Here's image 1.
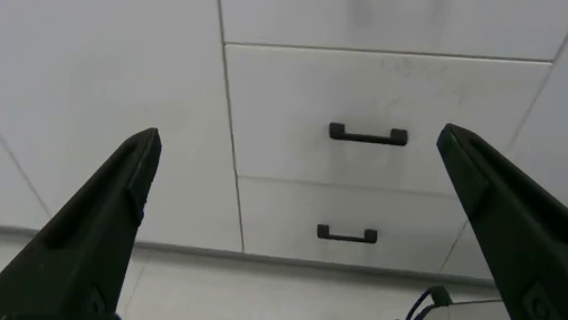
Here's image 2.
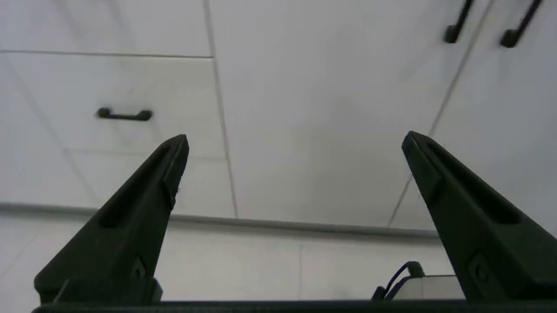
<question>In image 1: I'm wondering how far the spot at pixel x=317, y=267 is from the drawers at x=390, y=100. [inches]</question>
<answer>17.4in</answer>
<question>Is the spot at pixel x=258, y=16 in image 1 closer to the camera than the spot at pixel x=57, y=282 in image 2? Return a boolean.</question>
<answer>false</answer>
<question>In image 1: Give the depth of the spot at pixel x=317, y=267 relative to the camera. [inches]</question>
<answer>30.5in</answer>
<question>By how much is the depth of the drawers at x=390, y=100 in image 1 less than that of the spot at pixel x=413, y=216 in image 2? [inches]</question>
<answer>8.8in</answer>
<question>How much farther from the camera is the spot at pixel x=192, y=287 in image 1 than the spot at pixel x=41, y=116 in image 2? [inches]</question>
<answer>7.3in</answer>
